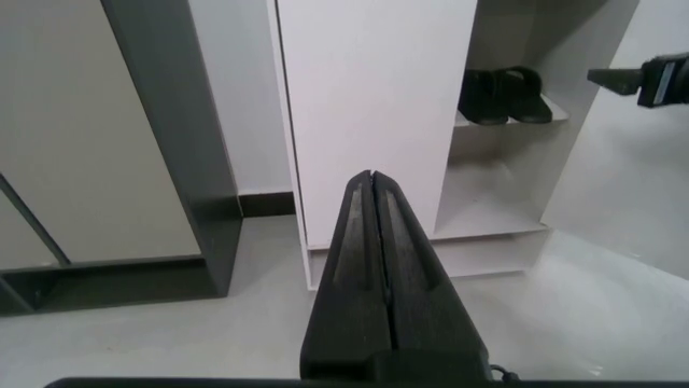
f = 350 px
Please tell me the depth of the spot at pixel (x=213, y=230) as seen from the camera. 63.1 centimeters
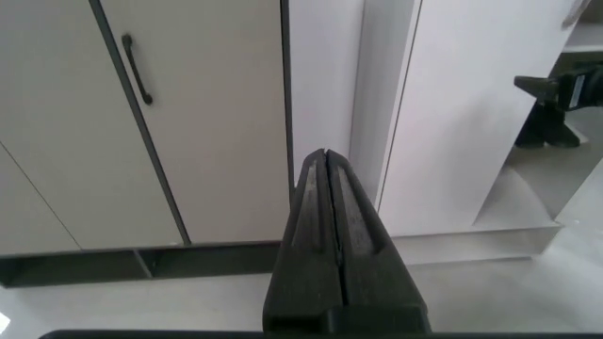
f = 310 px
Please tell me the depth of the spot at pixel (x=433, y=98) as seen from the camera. 48.2 centimeters
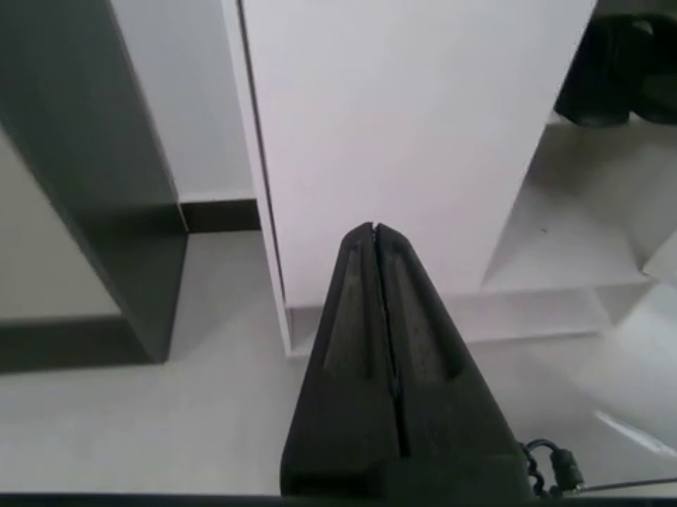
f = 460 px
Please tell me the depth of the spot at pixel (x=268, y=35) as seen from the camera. 30.4 centimeters
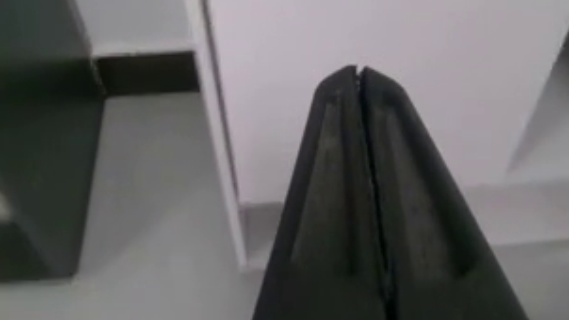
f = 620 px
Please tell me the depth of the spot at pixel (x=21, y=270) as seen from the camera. 58.3 centimeters
